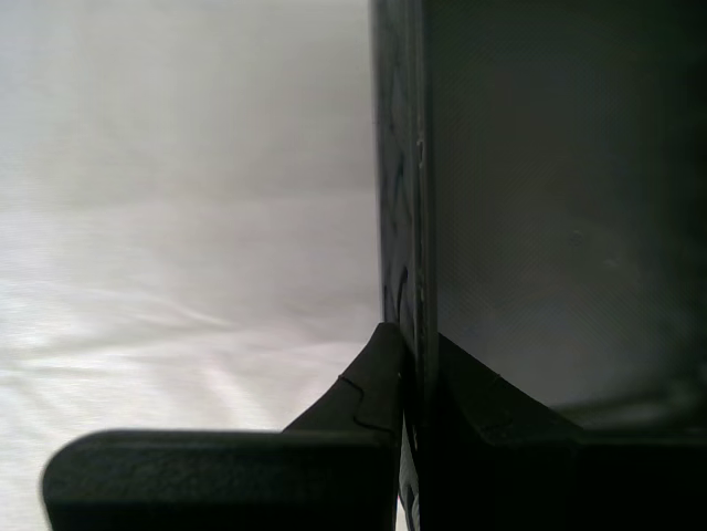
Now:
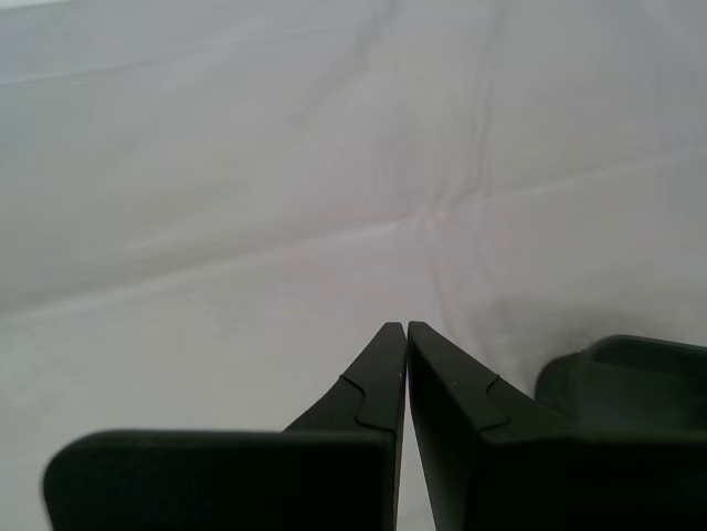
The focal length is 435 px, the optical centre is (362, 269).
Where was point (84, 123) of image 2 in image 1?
out of view
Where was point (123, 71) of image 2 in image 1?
out of view
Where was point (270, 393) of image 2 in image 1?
[232, 113]
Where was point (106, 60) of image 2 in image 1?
out of view
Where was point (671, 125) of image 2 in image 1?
out of view
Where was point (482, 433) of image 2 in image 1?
on the gripper
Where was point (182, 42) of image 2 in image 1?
out of view
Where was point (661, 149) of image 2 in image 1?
out of view
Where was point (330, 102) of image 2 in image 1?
out of view
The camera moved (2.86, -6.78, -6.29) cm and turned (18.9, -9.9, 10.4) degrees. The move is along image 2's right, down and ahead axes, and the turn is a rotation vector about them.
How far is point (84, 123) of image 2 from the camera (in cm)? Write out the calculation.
Same point in image 1: out of view, so can't triangulate
Depth ≈ 29.9 cm
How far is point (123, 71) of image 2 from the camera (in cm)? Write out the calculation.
Same point in image 1: out of view, so can't triangulate
Depth ≈ 31.2 cm
